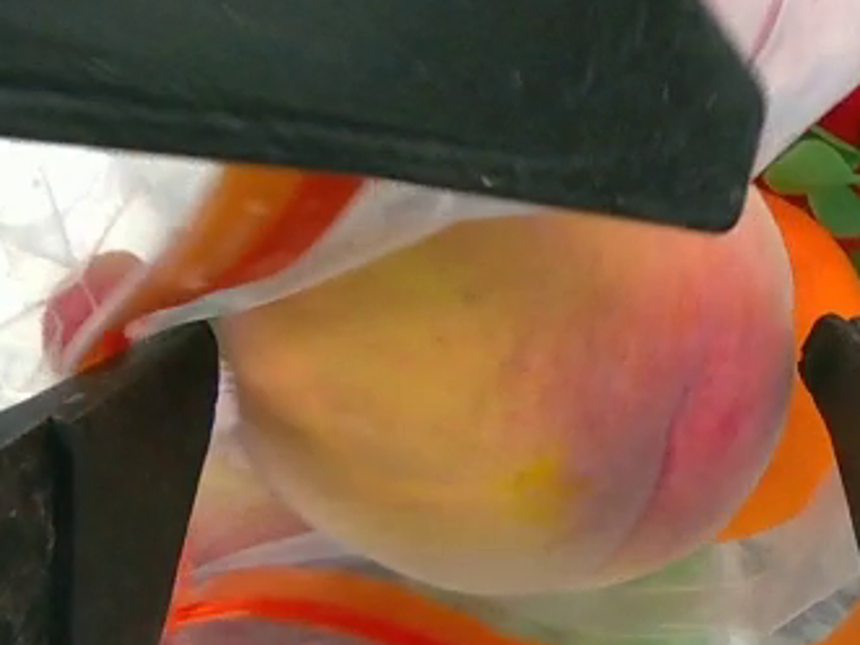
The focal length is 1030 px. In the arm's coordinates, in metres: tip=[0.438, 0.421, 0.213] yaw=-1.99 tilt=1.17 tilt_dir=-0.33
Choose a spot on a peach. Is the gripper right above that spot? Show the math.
Peach: at (536, 401)
Spot straight below the gripper: (519, 335)
Error right in the picture ~ 0.005 m
Error up in the picture ~ -0.011 m
Picture right, in the arm's axes = (cos(yaw), sin(yaw)) = (cos(-1.99), sin(-1.99)) = (-0.407, -0.913)
Picture up, in the arm's axes = (-sin(yaw), cos(yaw)) = (0.913, -0.407)
Move = error right * picture right + error up * picture up = 0.005 * (-0.407, -0.913) + (-0.011) * (0.913, -0.407) = (-0.012, 0.000) m
Target = tip + move = (0.438, 0.421) + (-0.012, 0.000) = (0.426, 0.421) m
Length of the move = sqrt((-0.012)**2 + 0.000**2) = 0.012 m
Lined up (within 0.02 m)? 0.012 < 0.02, so yes
